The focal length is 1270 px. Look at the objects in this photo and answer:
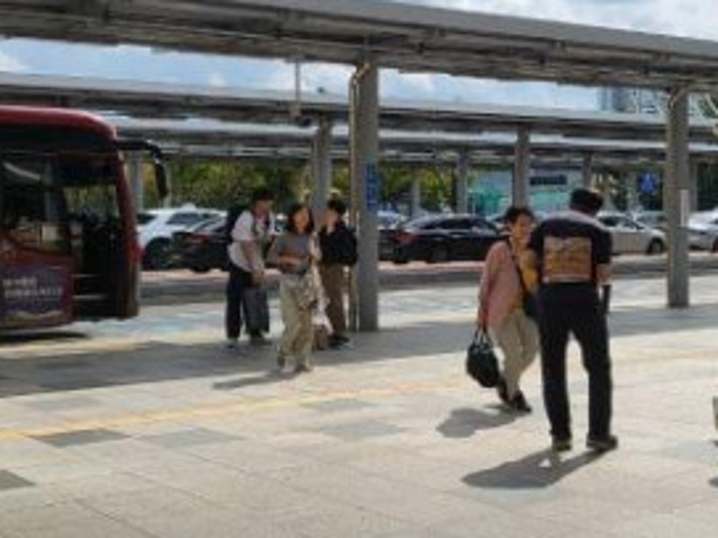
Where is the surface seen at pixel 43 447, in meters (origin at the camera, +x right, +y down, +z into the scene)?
(-2.06, 1.16, 8.56)

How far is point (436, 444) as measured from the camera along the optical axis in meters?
8.42

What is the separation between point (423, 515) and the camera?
6.45 metres

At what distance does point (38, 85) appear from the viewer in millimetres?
20787

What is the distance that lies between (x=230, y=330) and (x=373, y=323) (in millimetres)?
2249

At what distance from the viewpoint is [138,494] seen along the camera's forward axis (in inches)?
279

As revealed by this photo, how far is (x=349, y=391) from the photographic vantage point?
11.0 metres

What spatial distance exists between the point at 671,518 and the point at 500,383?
3612 mm

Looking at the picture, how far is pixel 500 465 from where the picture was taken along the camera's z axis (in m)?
7.68

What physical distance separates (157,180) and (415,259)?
60.6 feet

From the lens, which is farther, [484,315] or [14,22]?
[14,22]

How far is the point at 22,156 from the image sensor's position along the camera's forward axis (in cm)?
1579

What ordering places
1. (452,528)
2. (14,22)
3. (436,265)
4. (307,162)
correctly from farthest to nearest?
(307,162)
(436,265)
(14,22)
(452,528)

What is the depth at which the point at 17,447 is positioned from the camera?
8.56 metres

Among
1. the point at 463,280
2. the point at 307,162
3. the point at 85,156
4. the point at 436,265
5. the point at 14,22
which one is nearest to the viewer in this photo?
the point at 14,22

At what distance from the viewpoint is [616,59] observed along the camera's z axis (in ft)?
57.9

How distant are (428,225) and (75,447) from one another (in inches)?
1084

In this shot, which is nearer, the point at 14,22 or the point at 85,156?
the point at 14,22

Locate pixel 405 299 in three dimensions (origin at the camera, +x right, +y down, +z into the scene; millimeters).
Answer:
(814, 523, 22235)

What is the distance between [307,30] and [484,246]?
2166 centimetres

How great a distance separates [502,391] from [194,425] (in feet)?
7.69

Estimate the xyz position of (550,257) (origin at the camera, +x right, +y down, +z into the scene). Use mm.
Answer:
(1208, -75, 7975)

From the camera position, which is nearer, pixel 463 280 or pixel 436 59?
pixel 436 59
